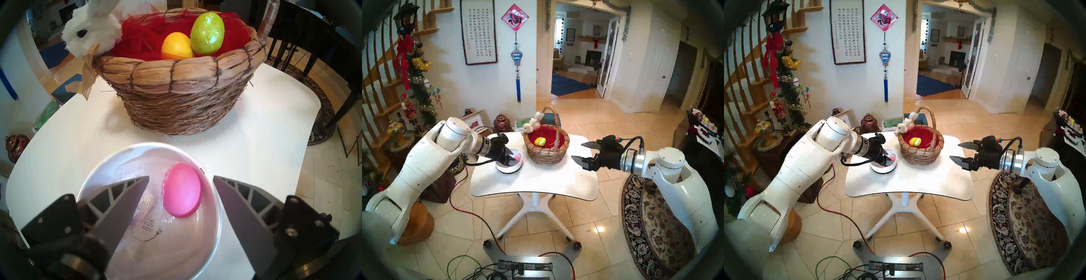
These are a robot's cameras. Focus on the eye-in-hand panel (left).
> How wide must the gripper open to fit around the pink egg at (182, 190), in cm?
3.7
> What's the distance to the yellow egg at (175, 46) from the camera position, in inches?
5.4
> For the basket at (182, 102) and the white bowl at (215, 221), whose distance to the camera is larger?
basket
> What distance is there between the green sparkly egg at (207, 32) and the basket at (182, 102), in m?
0.071
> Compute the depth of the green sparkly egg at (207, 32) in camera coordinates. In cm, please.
12.0
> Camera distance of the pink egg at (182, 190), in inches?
4.8
